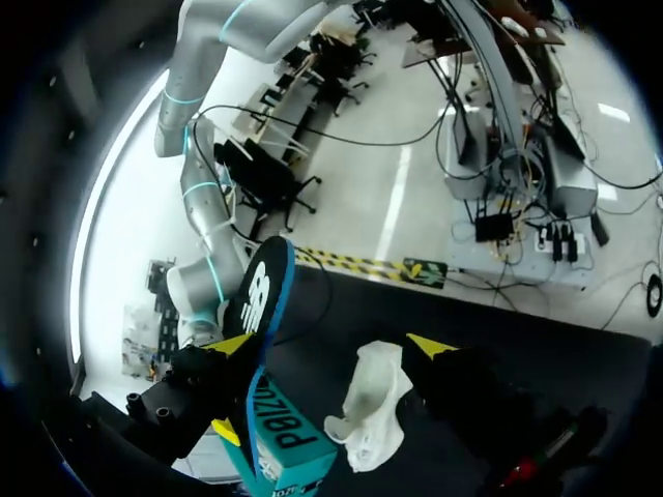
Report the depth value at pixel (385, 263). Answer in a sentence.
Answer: The depth is 141 cm.
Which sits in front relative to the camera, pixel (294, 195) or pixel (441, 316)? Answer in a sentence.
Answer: Pixel (441, 316) sits closer.
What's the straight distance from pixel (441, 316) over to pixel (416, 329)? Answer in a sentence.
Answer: It's about 5 cm.
